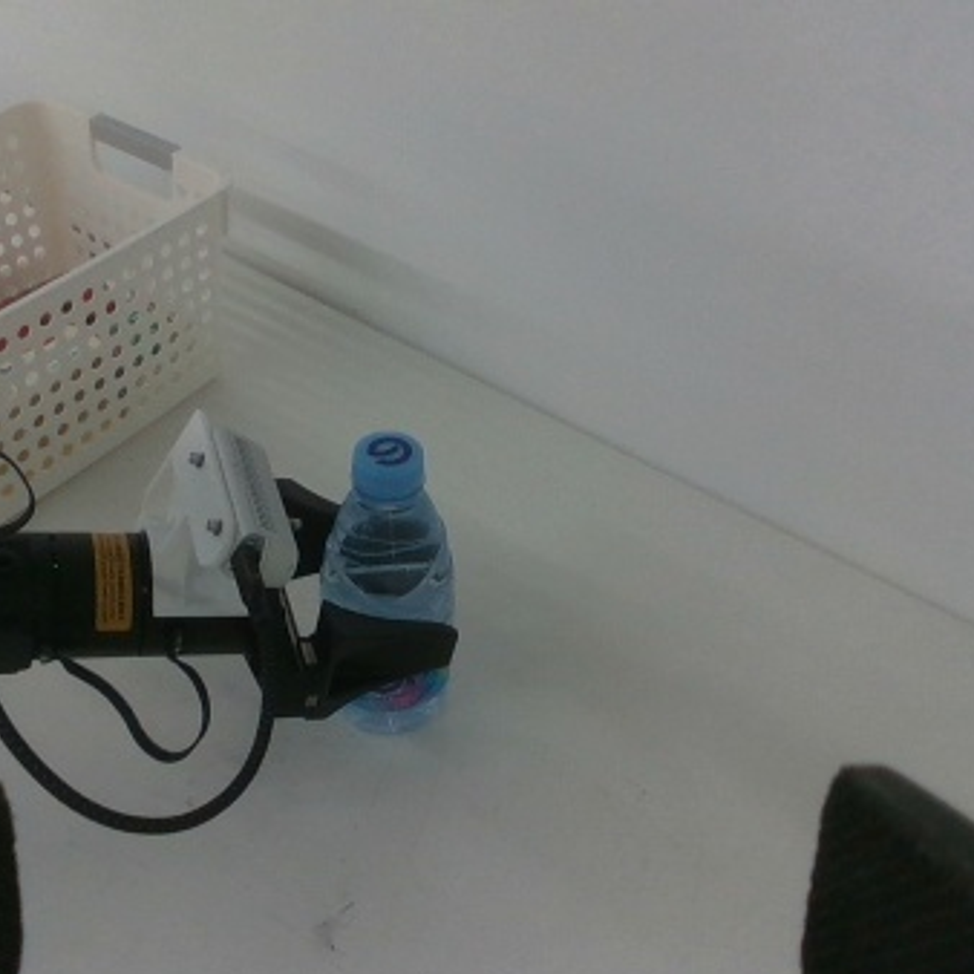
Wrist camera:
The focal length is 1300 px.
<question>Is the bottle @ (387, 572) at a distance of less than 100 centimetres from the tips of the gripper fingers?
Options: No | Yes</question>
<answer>Yes</answer>
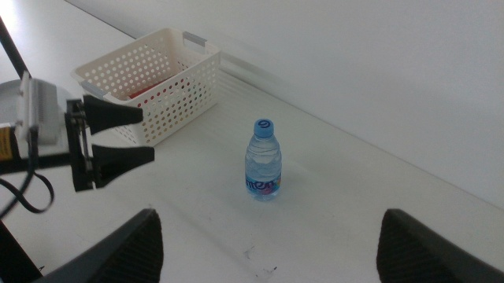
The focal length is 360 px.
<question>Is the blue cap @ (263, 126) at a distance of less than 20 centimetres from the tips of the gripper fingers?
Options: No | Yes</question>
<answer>No</answer>
